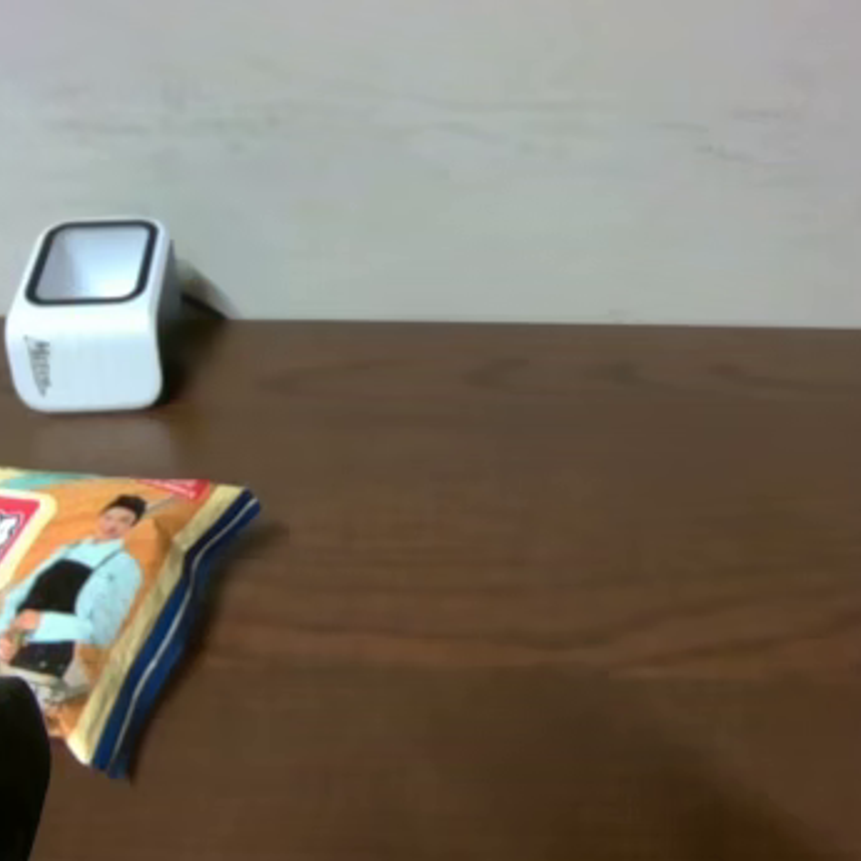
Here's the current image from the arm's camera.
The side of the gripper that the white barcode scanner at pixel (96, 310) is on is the left.
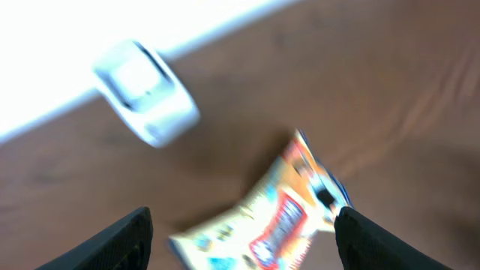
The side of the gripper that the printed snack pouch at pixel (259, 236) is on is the right.
